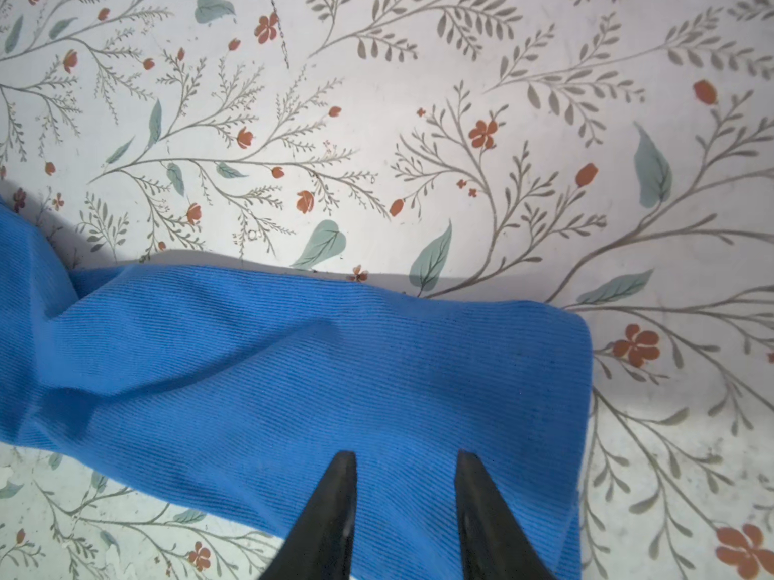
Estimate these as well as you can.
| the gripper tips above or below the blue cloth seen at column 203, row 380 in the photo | Below. |
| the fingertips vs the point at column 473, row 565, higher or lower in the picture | Higher. |
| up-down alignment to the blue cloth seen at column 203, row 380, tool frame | 3.9 cm down. |
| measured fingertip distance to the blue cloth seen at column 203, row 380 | 13.7 cm. |
